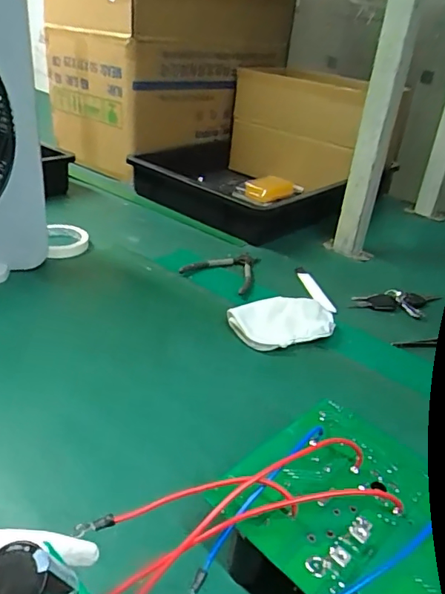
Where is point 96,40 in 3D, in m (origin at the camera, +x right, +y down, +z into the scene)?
(-0.254, -0.513, 0.989)

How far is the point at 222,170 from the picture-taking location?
1205 millimetres

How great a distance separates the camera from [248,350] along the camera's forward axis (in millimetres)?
588

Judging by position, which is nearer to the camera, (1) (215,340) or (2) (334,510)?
(2) (334,510)

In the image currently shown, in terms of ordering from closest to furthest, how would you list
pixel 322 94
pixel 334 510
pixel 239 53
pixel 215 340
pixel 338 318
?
pixel 334 510 < pixel 215 340 < pixel 338 318 < pixel 322 94 < pixel 239 53

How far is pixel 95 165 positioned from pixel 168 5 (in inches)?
14.38

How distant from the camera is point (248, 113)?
111.4 centimetres

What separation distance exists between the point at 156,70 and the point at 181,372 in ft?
2.35

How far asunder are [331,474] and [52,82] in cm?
106.5

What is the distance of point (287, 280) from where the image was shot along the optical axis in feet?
2.58

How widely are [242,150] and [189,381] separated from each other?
780 mm

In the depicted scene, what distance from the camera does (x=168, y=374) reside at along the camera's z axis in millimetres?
534

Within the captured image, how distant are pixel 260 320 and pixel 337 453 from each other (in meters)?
0.25

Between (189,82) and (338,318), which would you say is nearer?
(338,318)

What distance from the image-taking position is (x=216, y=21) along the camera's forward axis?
1.04m

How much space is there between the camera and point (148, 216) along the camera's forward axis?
0.94 metres

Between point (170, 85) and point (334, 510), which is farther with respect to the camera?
point (170, 85)

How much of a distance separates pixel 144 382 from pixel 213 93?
809mm

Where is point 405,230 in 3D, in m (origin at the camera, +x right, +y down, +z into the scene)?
(0.387, -0.140, 1.043)

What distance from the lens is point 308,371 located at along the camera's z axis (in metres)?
0.57

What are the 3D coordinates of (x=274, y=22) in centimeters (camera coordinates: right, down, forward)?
(12.1, -64.2, 115.9)

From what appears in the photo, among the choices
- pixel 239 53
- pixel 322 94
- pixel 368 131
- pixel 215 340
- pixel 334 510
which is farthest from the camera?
pixel 239 53

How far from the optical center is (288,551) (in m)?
0.32
